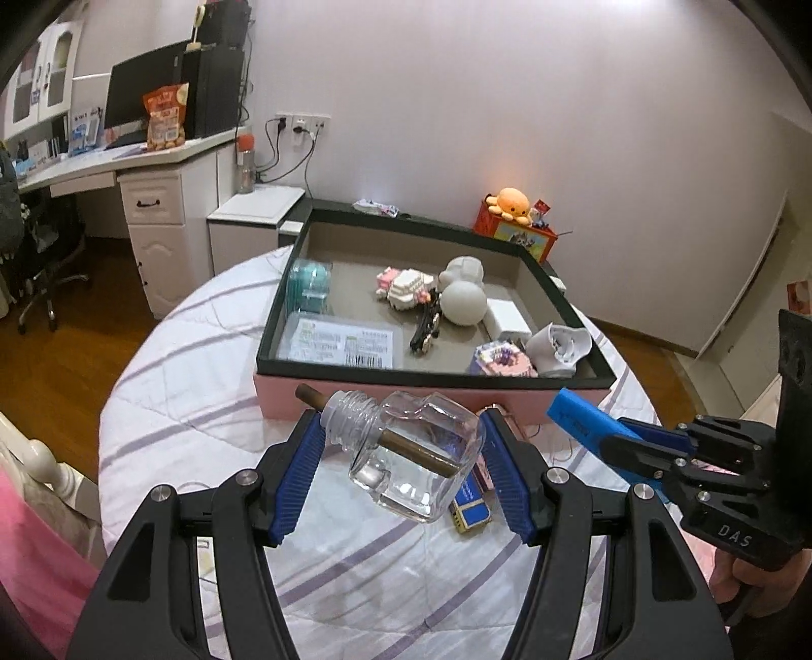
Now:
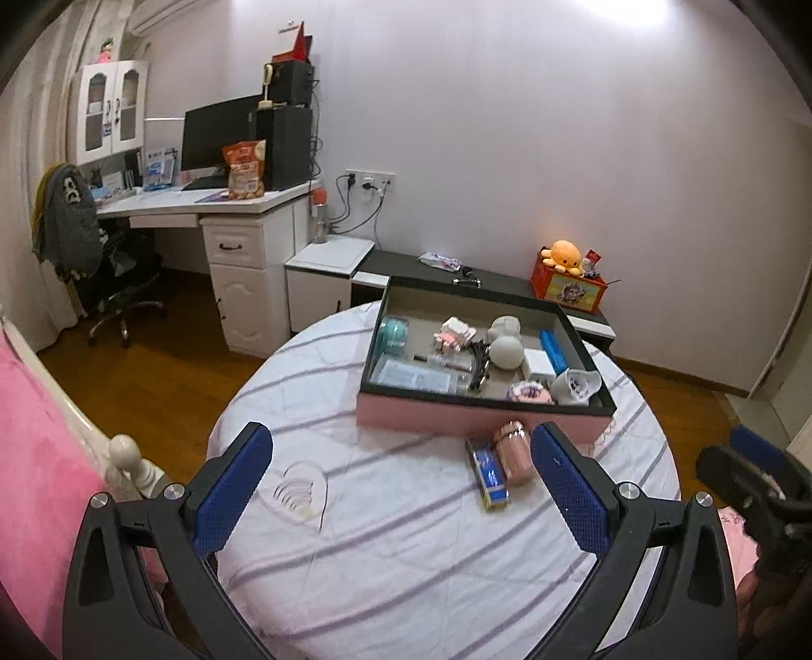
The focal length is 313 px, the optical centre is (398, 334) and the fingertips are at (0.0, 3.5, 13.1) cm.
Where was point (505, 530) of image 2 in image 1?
[488, 561]
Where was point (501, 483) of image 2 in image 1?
[479, 496]
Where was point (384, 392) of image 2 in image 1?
[292, 371]
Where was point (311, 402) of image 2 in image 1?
[201, 389]
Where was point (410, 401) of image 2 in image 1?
[334, 382]
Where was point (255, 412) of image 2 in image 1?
[131, 408]
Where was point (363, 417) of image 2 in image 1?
[268, 408]
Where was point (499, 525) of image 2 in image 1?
[480, 554]
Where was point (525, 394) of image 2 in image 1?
[498, 361]
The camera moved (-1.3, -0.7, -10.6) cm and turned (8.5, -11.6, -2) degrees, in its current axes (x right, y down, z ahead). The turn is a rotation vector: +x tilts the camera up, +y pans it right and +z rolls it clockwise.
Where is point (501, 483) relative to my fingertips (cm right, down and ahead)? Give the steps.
In image 1: (479, 496)
Lens distortion: large, but it mostly cancels out here
Without the rotation = (479, 496) rotated by (-8.5, 11.6, 2) degrees = (556, 582)
Shift in y = 582 - 483 = 99 px
Pixels from centre = 582 - 334 = 248 px
Depth = (focal length × move down - pixels from centre × move ahead) / shift = (313 × (-0.7) - 248 × (-10.6)) / 99 = (-219.1 - (-2628.8)) / 99 = 2409.7 / 99 = 24.3 cm
Right of the camera ≈ 9.0 cm
Down from the camera ≈ 13.0 cm
From the fingertips = (right, down, depth) - fingertips = (9.0, 13.0, 24.3) - (0.0, 3.5, 13.1) = (9.0, 9.5, 11.2) cm
Between the fingers? no
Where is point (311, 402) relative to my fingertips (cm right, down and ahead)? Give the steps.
In image 1: (201, 389)
Lens distortion: too large to triangulate
Depth ≈ 32.0 cm
Right of the camera ≈ -9.4 cm
Down from the camera ≈ 7.3 cm
From the fingertips = (right, down, depth) - fingertips = (-9.4, 7.3, 32.0) - (0.0, 3.5, 13.1) = (-9.4, 3.8, 18.9) cm
Between the fingers? no
